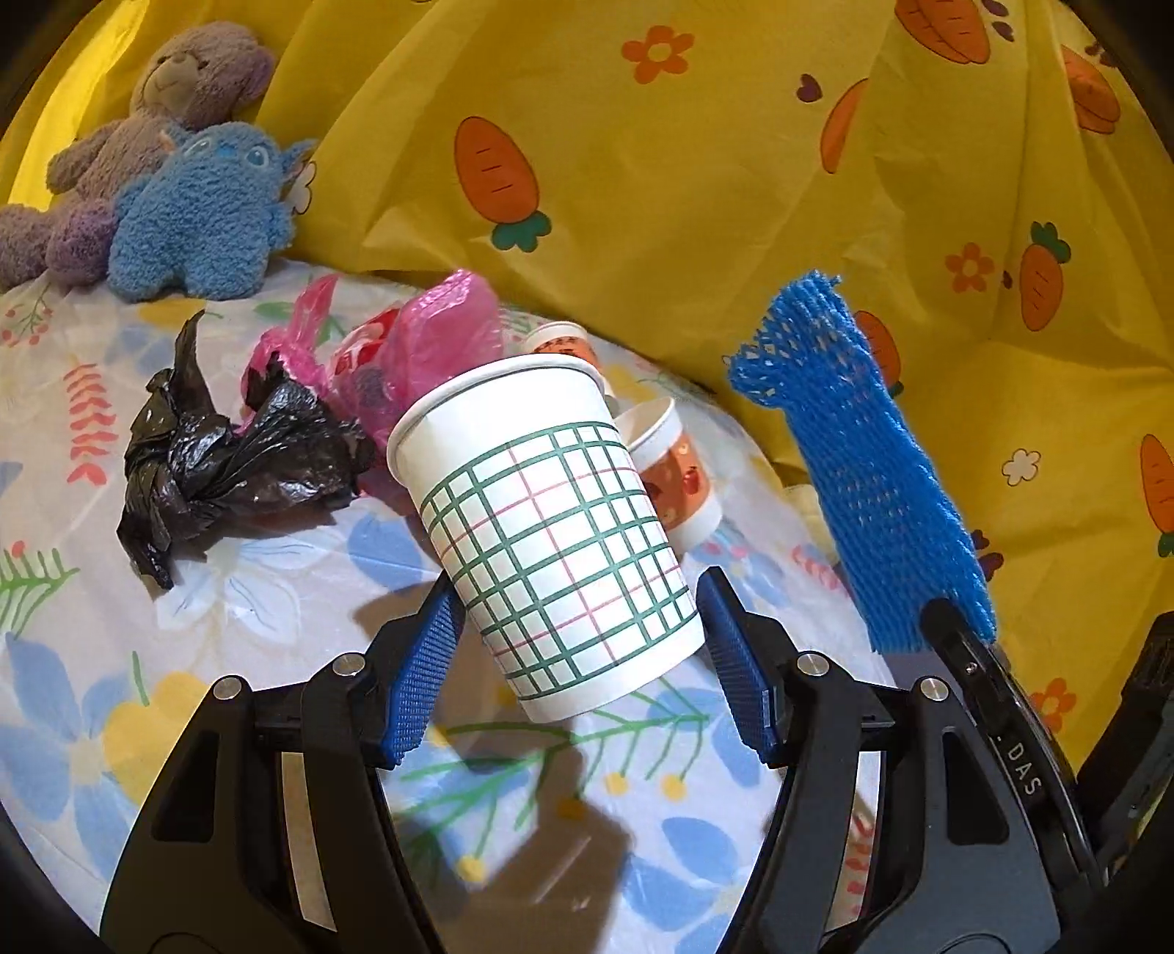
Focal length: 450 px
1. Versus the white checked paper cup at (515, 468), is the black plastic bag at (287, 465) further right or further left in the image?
left
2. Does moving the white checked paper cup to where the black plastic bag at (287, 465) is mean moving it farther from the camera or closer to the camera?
farther
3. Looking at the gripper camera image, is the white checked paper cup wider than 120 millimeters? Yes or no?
No
